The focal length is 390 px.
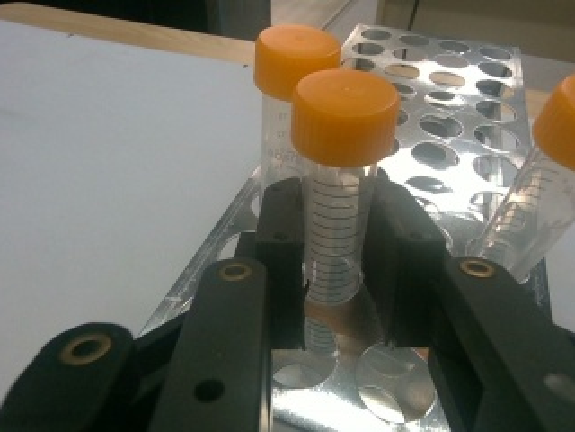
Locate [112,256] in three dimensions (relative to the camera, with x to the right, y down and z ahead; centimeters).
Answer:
(-9.2, 2.1, 21.1)

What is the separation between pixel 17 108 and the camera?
12.31 inches

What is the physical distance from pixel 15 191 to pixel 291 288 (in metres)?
0.239

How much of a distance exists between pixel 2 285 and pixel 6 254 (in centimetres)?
2.1

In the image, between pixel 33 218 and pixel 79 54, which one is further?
pixel 79 54

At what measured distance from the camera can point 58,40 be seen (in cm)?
40.7

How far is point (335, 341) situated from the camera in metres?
0.086

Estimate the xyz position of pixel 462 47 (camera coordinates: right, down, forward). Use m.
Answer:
(0.105, -0.100, 0.227)

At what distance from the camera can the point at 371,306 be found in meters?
0.092

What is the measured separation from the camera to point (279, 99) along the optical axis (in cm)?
9.5

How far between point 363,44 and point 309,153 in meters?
0.192

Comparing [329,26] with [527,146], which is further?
[329,26]

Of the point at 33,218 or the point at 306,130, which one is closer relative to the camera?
the point at 306,130

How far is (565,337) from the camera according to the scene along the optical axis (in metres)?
0.054

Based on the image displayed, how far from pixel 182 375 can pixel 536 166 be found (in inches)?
3.21

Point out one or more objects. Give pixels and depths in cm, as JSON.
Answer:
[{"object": "upright tube", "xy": [336, 197], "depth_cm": 7.6}]

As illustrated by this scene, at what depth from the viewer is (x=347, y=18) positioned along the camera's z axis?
242.8 centimetres

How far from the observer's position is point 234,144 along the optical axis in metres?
0.281
